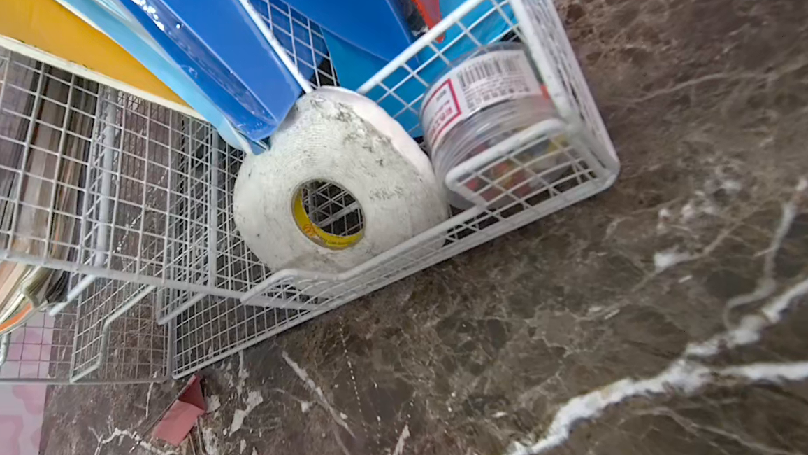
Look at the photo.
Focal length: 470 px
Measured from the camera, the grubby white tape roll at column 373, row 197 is 227 mm away.
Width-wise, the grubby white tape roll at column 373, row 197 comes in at 81 mm.
